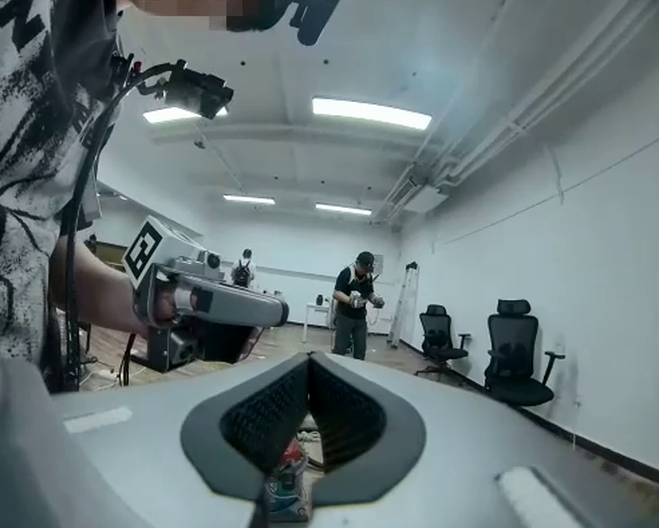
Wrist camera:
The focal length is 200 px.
Prompt: Estimate the distance between the camera and the surface at [176, 129].
Response: 2.91m

Prompt: distance from camera to the surface at [434, 87]?
Response: 2.01m

Prompt: depth from camera for the surface at [490, 302]
Response: 2.34m

Prompt: How far away from the viewer does the surface at [466, 141] sit?
Response: 2.49m

Prompt: Find out if the surface at [271, 223] is farther than 10m from the camera
Answer yes or no.
Response: no

Prompt: What's the distance to the surface at [358, 200] from the camera position?
Response: 5.16m

